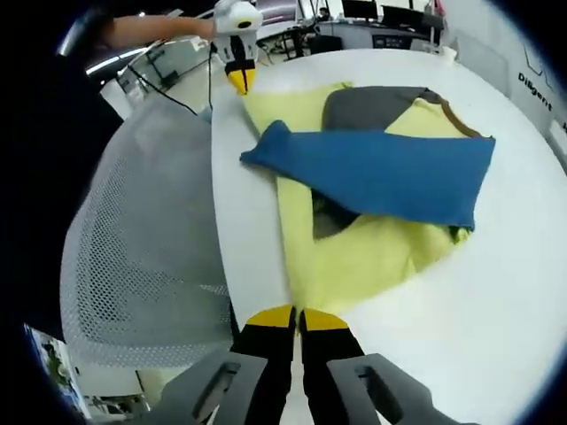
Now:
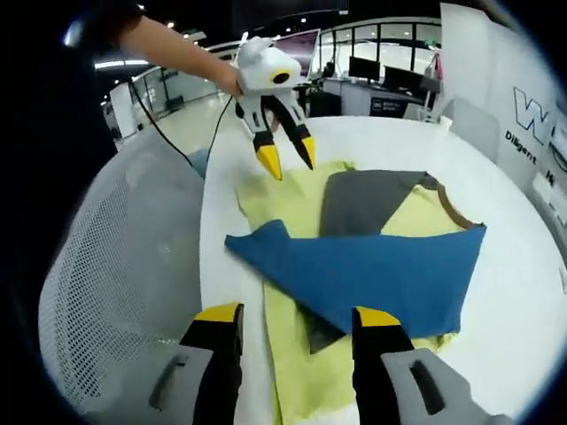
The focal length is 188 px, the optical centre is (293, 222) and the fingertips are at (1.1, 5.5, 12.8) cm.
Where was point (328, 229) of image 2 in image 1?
[330, 130]
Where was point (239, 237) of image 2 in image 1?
[252, 150]
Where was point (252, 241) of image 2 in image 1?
[261, 146]
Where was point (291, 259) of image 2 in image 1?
[297, 152]
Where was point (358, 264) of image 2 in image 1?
[362, 154]
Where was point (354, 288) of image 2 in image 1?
[363, 178]
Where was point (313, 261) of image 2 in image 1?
[318, 152]
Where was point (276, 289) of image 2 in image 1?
[288, 179]
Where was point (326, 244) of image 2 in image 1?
[329, 138]
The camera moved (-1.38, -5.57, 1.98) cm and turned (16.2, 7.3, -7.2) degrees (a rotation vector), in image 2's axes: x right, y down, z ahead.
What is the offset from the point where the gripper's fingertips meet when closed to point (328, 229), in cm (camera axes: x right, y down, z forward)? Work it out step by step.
In image 1: (330, 130)
Lens distortion: too large to triangulate
Depth ≈ 23.4 cm
Right of the camera = (x - centre x) * depth / focal length = (328 - 293) * 23.4 / 188 = 4.4 cm
Down from the camera = (y - centre y) * depth / focal length = (229 - 222) * 23.4 / 188 = 0.9 cm
Offset = (right, down, depth) - fingertips = (4.4, 0.9, 23.4) - (1.1, 5.5, 12.8) = (3.3, -4.6, 10.6) cm
Is that point where the fingertips would close? no
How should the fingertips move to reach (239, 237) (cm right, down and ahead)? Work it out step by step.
In image 1: (252, 150)
Lens distortion: too large to triangulate
Depth ≈ 24.3 cm
Right of the camera ≈ -7.2 cm
Down from the camera ≈ 2.0 cm
Offset = (right, down, depth) - fingertips = (-7.2, 2.0, 24.3) - (1.1, 5.5, 12.8) = (-8.3, -3.5, 11.5) cm
Is that point where the fingertips would close? no
